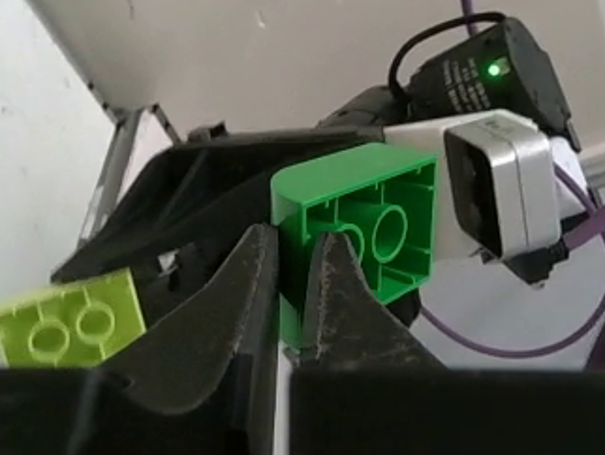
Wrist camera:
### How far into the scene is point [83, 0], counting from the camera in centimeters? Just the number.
82.9

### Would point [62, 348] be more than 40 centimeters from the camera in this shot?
No

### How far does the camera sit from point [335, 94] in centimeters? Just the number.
91.6

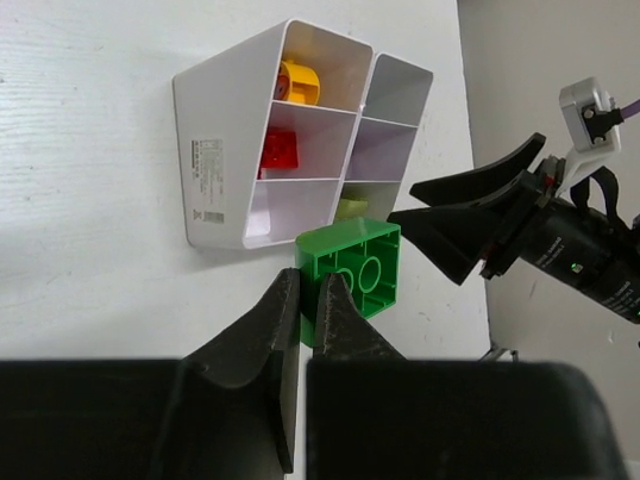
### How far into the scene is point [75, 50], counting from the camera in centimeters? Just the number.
32.0

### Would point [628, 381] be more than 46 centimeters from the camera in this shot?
Yes

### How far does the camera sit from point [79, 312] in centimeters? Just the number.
32.1

